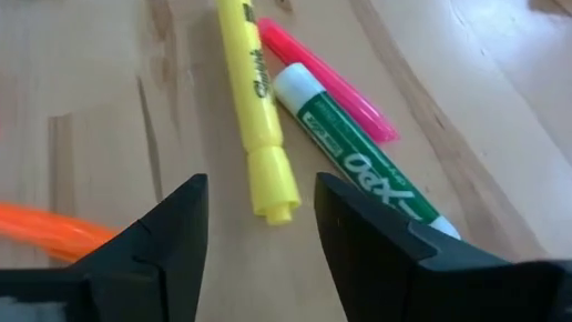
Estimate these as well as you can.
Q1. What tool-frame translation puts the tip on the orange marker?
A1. 7.2 centimeters left, 2.7 centimeters down and 1.4 centimeters forward

